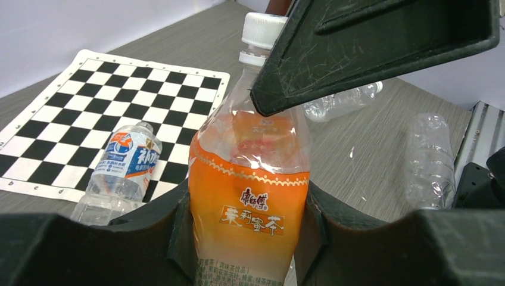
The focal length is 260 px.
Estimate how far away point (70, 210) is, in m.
0.353
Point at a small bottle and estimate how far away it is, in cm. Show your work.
Location: (112, 196)
Edge pixels: (97, 165), (146, 189)
Apparent span = √((146 - 97)² + (189 - 165)²) = 55 px
True span ≈ 6.7 cm
Depth = focal length × true span / apparent span = 260 × 6.7 / 55 = 31.7 cm
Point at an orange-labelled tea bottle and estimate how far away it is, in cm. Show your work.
Location: (249, 153)
Edge pixels: (190, 148), (309, 151)
Apparent span = √((309 - 190)² + (151 - 148)²) = 119 px
True span ≈ 4.9 cm
Depth = focal length × true span / apparent span = 260 × 4.9 / 119 = 10.7 cm
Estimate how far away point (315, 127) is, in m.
0.484
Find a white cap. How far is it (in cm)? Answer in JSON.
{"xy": [264, 25], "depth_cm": 10.0}
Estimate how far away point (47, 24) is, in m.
0.489
